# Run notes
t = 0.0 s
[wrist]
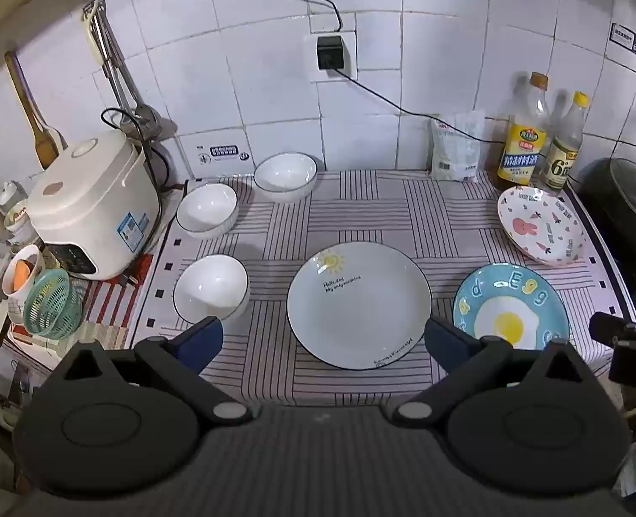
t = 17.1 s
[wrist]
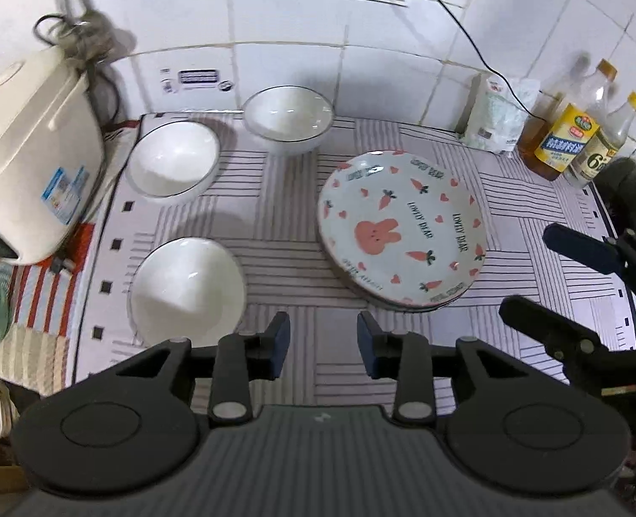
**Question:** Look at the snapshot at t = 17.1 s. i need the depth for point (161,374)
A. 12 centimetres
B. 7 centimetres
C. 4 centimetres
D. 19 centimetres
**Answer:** B

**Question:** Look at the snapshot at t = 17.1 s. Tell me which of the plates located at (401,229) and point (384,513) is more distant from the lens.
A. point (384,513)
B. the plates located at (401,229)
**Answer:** B

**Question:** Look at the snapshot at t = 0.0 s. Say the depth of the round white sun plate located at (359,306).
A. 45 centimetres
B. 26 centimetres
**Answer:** A

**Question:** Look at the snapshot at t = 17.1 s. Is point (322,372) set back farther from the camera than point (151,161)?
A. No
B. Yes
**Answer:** A

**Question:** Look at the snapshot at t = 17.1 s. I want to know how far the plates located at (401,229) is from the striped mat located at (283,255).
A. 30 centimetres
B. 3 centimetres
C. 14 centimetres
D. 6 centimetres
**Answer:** C

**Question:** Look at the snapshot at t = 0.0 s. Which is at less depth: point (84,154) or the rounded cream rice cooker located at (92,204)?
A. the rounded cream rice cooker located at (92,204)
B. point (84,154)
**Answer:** A

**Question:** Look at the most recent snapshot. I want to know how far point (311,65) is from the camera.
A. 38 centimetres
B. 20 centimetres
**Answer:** A

